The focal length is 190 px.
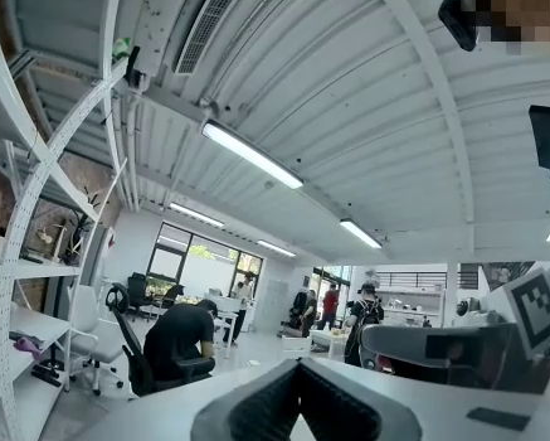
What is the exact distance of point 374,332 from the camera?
0.435 feet

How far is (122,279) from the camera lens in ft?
12.755

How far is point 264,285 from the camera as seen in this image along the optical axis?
4888 millimetres

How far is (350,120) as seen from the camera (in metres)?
1.539

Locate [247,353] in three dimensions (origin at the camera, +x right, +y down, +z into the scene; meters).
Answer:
(-0.585, 2.494, 3.055)

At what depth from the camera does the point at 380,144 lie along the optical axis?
1.680 meters

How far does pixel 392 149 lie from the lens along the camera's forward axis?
66.68 inches

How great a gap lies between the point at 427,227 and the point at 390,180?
1.496 metres

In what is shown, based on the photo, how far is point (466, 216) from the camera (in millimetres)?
2161

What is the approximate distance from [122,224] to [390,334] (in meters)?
5.718

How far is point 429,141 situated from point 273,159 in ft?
5.144

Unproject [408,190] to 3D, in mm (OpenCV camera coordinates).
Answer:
(1692, -450, 2156)

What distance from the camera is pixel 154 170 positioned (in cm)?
343.1

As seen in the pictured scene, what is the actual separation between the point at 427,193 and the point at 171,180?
425.4 centimetres

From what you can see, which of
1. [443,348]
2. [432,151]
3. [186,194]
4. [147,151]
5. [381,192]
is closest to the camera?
[443,348]

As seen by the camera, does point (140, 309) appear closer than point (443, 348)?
No

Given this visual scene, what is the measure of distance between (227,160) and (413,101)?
7.634 feet

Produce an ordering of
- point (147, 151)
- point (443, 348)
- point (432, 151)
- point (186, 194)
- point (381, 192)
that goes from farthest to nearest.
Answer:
point (186, 194), point (147, 151), point (381, 192), point (432, 151), point (443, 348)

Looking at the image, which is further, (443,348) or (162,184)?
(162,184)

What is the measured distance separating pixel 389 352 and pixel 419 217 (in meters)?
3.280

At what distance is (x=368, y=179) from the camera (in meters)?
2.174

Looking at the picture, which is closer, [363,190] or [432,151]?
[432,151]

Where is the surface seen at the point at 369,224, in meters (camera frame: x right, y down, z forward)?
(1.663, 0.033, 3.154)
